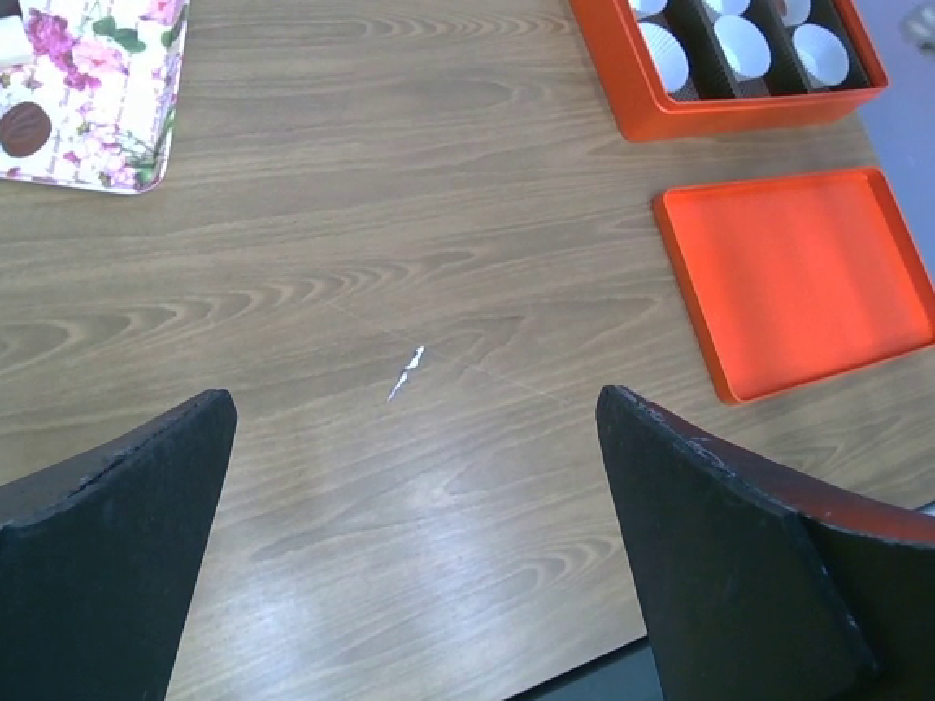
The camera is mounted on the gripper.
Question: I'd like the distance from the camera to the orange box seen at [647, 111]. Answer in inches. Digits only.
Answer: 21.7

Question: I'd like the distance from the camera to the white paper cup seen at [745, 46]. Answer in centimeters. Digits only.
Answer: 62.8

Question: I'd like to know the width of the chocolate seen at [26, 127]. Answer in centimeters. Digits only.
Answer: 3.4

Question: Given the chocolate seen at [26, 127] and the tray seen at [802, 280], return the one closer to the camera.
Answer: chocolate

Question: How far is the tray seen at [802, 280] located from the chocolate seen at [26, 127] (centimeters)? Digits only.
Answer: 66.3

